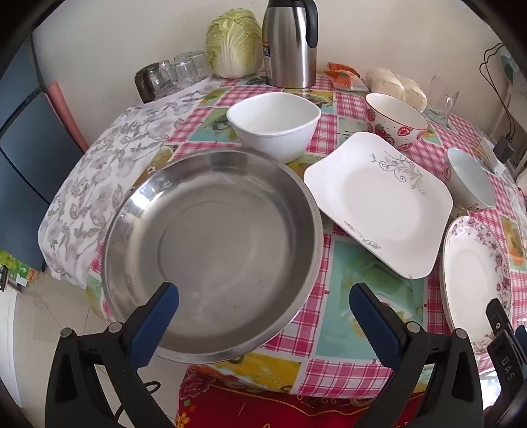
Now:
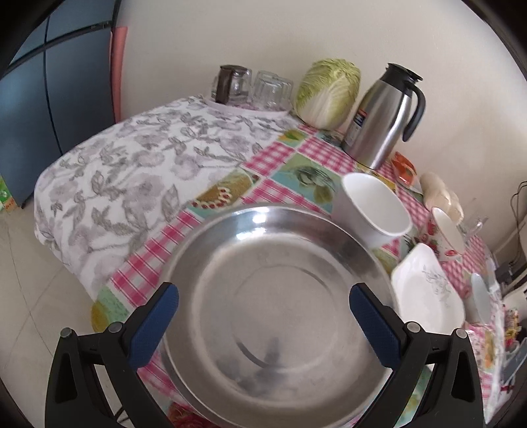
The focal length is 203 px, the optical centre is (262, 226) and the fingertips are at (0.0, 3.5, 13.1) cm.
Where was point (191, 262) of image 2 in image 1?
[123, 235]
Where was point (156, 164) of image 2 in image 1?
[106, 176]
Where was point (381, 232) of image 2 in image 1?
[273, 136]
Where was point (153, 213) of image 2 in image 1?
[108, 211]
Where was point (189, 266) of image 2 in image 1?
[123, 239]
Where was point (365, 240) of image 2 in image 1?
[268, 152]
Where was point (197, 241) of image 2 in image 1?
[120, 219]
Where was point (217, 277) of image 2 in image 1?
[146, 237]
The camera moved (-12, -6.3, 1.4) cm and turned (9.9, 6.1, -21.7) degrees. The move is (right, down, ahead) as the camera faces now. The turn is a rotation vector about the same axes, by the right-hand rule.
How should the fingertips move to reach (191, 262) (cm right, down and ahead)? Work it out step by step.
Match in image 1: (123, 235)
Lens distortion: too large to triangulate
Depth by eye ≈ 17.6 cm
Right of the camera ≈ -6.5 cm
Down from the camera ≈ 3.3 cm
From the fingertips = (right, down, depth) - fingertips = (-6.5, 3.3, 17.6) - (0.0, 3.5, 13.1) = (-6.5, -0.2, 4.5) cm
Between the fingers? no
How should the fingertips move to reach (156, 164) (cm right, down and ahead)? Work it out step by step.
Match in image 1: (106, 176)
Lens distortion: too large to triangulate
Depth by eye ≈ 27.7 cm
Right of the camera ≈ -16.8 cm
Down from the camera ≈ -9.7 cm
From the fingertips = (right, down, depth) - fingertips = (-16.8, -9.7, 27.7) - (0.0, 3.5, 13.1) = (-16.8, -13.2, 14.6) cm
Between the fingers? no
